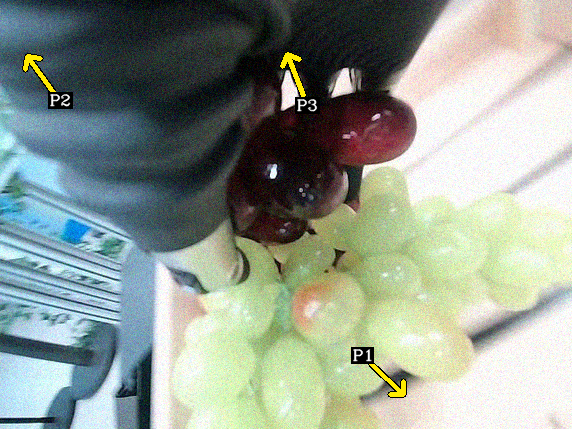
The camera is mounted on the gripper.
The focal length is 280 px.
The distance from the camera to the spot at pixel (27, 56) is 3.8 centimetres.
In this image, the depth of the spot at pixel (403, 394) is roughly 23.9 centimetres.
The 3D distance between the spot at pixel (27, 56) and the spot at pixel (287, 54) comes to 5.4 centimetres.
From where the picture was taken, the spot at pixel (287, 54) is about 7.1 centimetres away.
